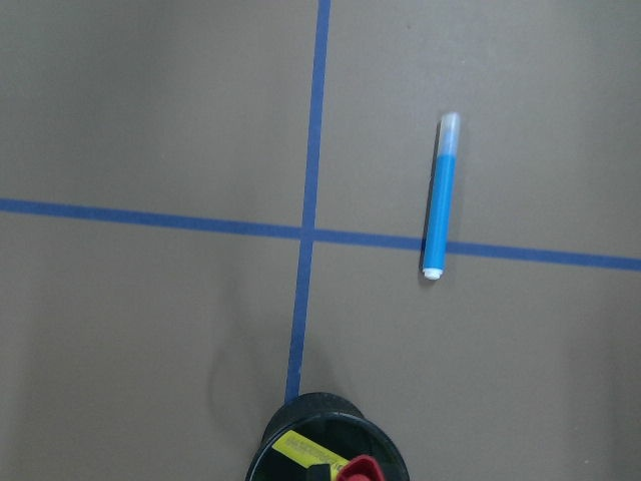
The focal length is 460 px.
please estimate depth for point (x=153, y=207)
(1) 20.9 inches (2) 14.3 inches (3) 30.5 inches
2

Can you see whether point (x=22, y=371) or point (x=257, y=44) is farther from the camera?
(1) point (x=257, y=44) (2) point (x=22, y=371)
1

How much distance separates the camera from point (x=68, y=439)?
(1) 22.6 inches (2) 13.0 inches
2

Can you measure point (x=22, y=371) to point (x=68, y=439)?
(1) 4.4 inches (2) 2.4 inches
2

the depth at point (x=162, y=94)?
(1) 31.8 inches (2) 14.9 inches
2

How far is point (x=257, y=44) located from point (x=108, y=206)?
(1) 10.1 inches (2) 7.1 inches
2

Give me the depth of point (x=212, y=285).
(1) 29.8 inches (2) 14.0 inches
2

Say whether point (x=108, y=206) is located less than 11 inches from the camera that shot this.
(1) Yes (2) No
2

